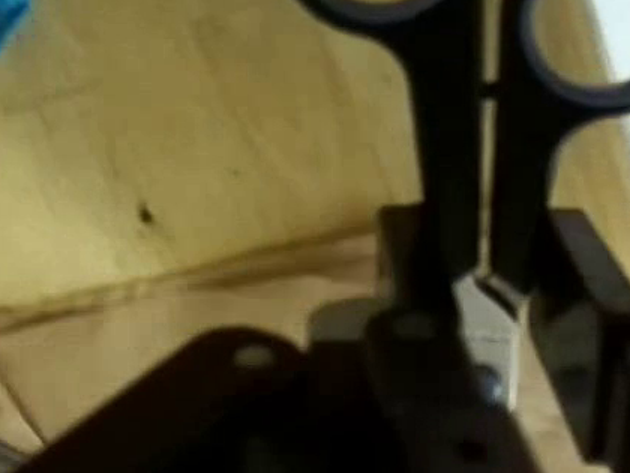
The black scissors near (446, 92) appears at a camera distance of 14.5cm.
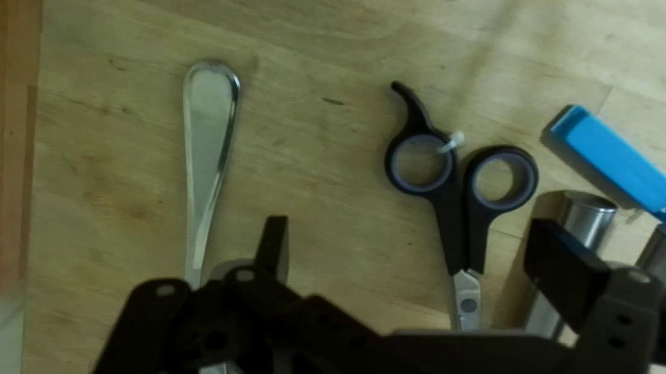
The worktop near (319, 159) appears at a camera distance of 18.9cm.
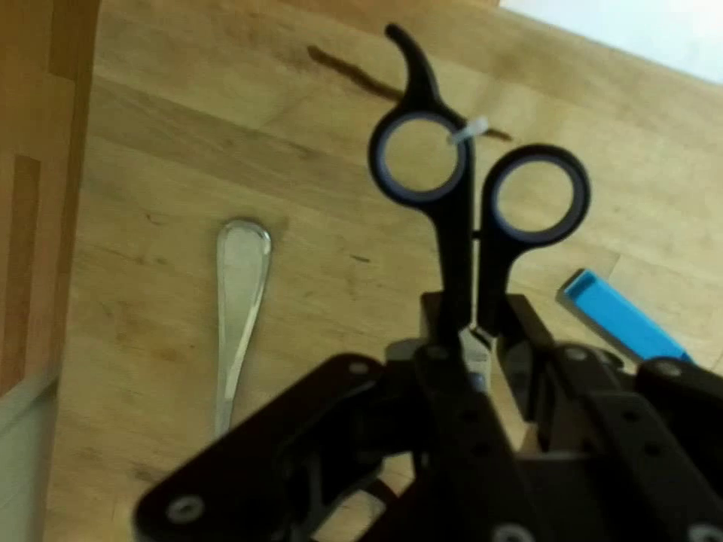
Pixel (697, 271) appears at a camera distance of 21.9cm.
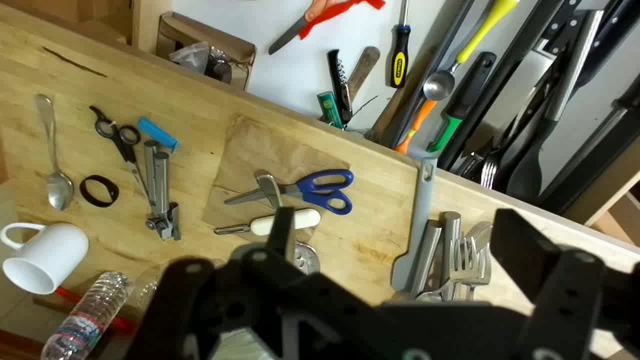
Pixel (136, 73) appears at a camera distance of 46.0cm.
